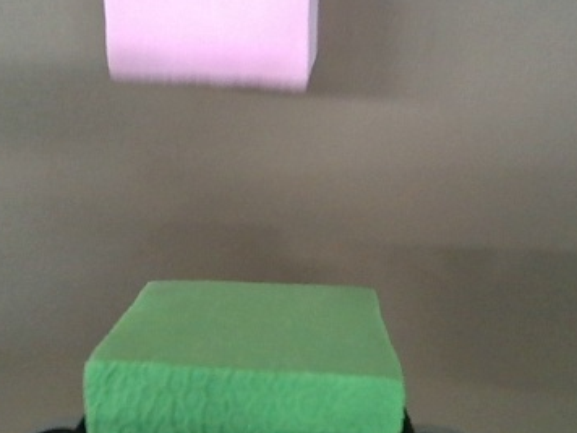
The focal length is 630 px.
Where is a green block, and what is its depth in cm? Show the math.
Location: (245, 404)
Edges: (86, 418), (401, 418)
Apparent span = 401 - 86 = 315 px
Real span ≈ 5.8 cm
Depth = focal length * real span / apparent span = 630 * 5.8 / 315 = 11.6 cm
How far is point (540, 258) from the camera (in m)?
0.251
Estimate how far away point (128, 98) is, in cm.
24.2
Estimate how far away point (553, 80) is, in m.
0.228
